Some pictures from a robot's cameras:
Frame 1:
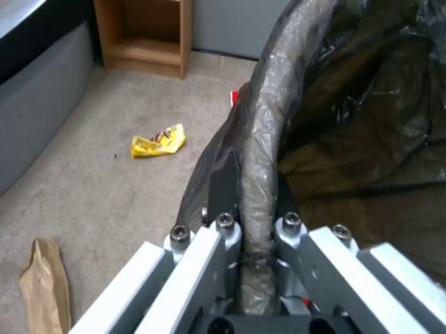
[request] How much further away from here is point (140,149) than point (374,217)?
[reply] 498 mm.
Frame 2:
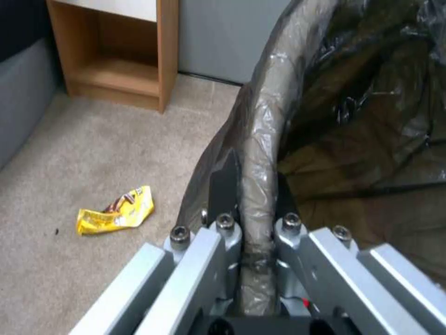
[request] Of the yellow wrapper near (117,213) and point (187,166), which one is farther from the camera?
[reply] Point (187,166).
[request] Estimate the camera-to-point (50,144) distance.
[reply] 724 mm.
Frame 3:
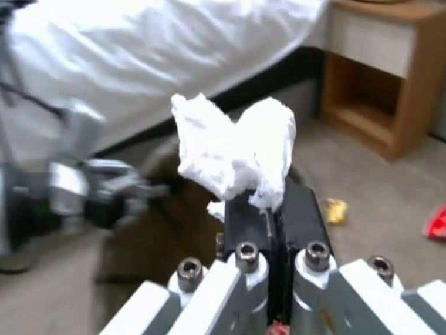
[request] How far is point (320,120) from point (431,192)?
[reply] 561 mm.
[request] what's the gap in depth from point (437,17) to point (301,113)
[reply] 368 mm.
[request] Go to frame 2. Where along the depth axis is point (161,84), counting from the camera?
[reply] 857 mm.
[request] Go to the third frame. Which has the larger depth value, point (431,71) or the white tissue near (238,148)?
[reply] Point (431,71).
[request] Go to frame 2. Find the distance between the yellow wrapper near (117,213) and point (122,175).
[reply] 131 mm.
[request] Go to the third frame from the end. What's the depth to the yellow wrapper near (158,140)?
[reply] 785 mm.
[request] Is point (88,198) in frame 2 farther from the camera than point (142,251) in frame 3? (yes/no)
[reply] Yes.
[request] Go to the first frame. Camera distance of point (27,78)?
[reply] 638 mm.
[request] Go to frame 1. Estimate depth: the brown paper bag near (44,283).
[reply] 430 mm.
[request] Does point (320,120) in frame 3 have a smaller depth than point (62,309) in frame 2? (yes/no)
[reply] No.
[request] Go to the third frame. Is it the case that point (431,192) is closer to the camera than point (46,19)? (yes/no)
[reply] No.
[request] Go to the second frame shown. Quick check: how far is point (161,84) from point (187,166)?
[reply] 279 mm.
